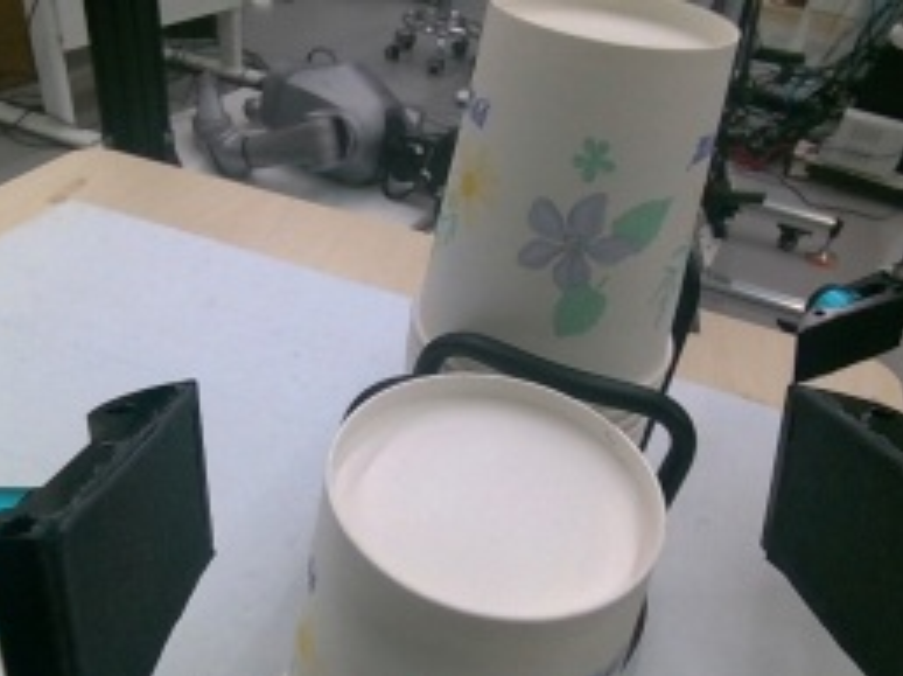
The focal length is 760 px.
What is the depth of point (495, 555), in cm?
11.2
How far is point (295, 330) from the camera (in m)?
0.396
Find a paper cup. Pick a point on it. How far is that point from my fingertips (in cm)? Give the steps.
Where the fingertips would meet: pixel (485, 470), depth: about 11.4 cm
Paper cup: pixel (603, 71), depth: about 14.5 cm
Forward = object depth - fingertip depth = 14.5 - 11.4 = 3.1 cm
Right of the fingertips: about 2.6 cm
Down from the fingertips: about -7.4 cm
Straight-line distance = sqrt(forward^2 + right^2 + down^2) = sqrt(3.1^2 + 2.6^2 + (-7.4)^2) = 8.4 cm
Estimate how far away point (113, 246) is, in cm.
43.8
